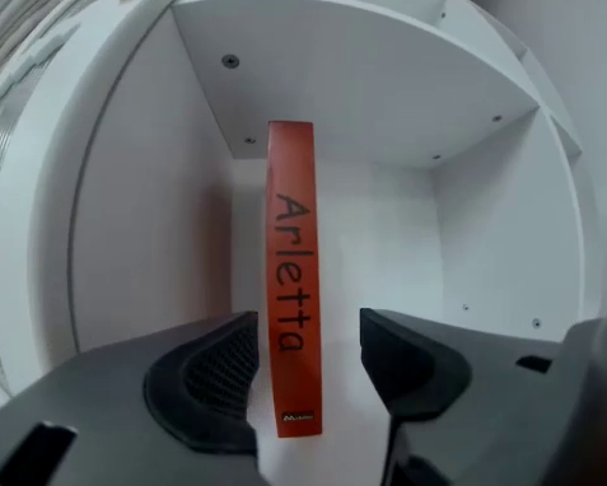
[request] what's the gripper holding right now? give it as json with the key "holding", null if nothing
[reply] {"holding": null}
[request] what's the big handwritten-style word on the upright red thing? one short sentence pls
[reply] it says "Arletta" in dark letters.
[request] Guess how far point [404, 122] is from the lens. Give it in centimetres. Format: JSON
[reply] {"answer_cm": 19.5}
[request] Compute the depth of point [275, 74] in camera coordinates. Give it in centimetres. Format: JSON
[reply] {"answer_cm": 13.3}
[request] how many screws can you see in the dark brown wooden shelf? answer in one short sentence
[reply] the shelf is actually white, not dark brown, and a handful of screws are visible in it.
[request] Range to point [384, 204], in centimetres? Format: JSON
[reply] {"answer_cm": 30.9}
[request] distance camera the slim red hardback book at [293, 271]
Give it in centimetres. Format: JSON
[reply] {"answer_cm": 11.8}
